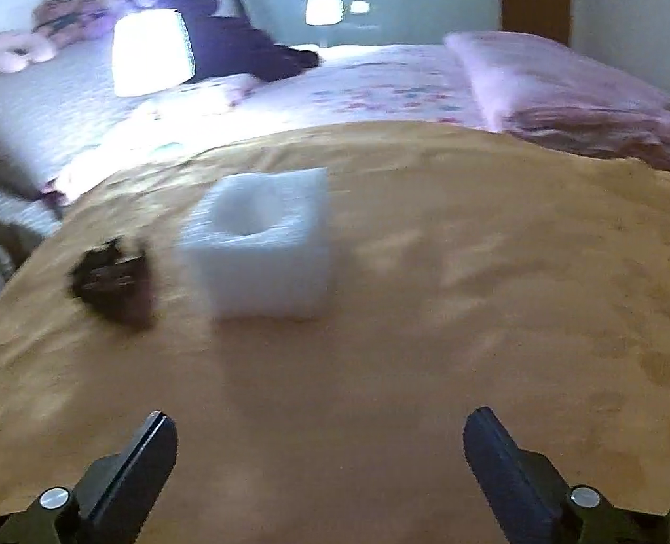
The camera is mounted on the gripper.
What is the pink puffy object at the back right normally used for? Resting your head on
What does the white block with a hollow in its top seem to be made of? Foam
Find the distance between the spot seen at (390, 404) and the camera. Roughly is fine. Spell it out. six inches
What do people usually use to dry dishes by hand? A dish towel
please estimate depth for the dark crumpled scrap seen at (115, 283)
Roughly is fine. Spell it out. seven inches
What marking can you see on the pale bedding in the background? It has a scattered, colourful printed pattern.
